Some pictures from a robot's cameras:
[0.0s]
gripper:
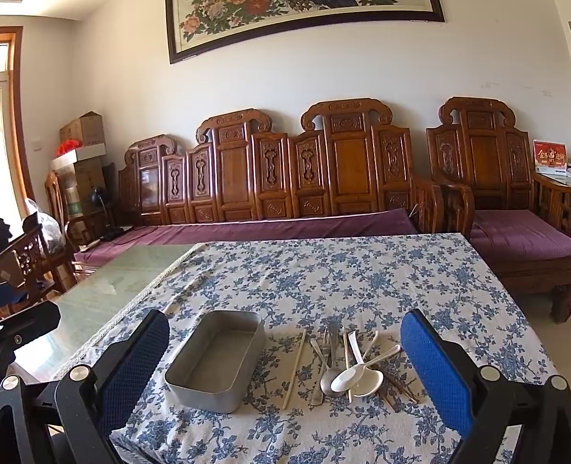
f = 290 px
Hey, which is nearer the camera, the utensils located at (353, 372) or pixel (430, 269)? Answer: utensils located at (353, 372)
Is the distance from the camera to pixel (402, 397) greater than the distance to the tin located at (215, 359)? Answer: no
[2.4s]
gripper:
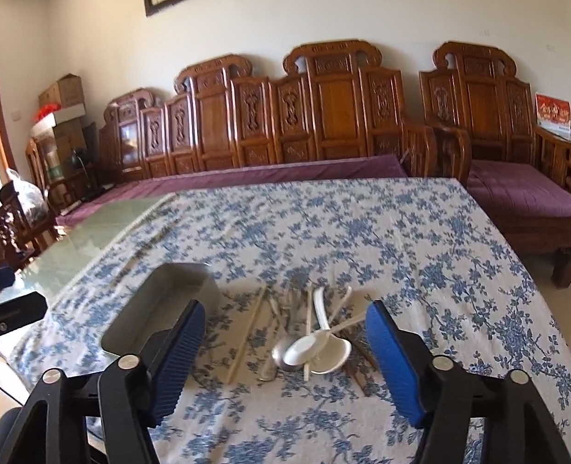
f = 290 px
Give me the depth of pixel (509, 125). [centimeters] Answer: 109.9
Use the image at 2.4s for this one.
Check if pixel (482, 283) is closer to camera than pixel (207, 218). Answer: yes
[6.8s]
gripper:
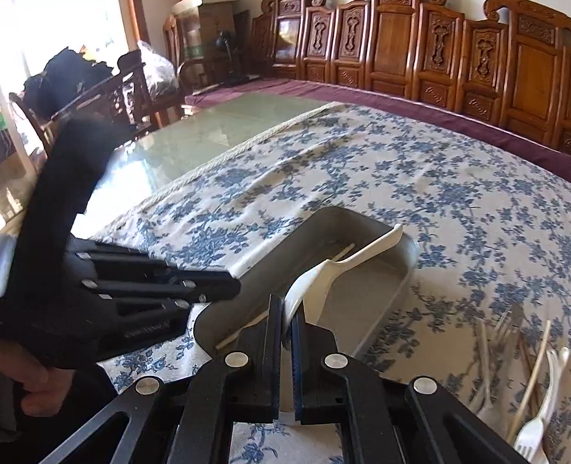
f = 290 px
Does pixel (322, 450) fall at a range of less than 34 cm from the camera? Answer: yes
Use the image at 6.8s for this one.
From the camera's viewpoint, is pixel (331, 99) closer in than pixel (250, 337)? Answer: no
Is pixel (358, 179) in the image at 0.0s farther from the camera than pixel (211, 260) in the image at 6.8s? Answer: yes
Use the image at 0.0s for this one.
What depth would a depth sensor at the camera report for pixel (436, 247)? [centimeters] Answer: 78.6
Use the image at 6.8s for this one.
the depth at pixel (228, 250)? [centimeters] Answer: 35.8
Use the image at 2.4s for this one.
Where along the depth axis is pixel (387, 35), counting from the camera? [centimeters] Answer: 116.7
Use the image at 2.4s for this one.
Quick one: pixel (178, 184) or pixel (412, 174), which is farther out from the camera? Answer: pixel (178, 184)
